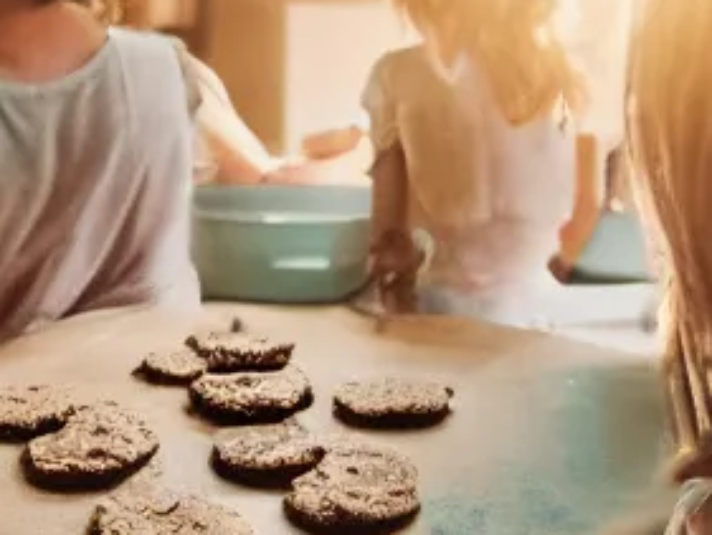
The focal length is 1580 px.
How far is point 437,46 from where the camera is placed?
143 cm

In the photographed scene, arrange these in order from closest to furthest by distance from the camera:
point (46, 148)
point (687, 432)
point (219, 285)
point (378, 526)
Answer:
point (687, 432)
point (378, 526)
point (46, 148)
point (219, 285)

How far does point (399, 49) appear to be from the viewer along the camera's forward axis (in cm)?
141

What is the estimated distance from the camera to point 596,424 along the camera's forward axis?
1.00 metres

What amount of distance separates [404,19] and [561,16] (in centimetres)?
14

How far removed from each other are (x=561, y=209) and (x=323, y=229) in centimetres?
27

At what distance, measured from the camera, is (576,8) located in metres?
1.52

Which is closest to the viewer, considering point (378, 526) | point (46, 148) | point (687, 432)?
point (687, 432)

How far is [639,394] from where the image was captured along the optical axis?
3.50 feet

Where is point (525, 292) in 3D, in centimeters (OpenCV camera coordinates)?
(16, 2, 151)

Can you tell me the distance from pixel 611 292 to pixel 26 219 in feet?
2.15

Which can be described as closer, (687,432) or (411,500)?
(687,432)

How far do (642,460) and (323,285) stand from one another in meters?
0.47

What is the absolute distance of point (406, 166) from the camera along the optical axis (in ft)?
4.63

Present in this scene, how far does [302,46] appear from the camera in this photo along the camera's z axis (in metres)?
1.44

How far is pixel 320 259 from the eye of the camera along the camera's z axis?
4.43 feet

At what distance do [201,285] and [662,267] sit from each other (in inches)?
27.5

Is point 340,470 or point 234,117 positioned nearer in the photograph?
point 340,470

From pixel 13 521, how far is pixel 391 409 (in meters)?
0.26

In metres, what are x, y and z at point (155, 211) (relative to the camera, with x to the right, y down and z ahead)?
(-0.15, -0.04, 1.16)

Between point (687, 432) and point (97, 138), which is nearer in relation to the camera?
point (687, 432)

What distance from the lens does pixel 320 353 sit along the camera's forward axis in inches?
45.6

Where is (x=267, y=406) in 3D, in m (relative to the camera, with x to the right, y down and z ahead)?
(-0.06, 0.09, 0.99)
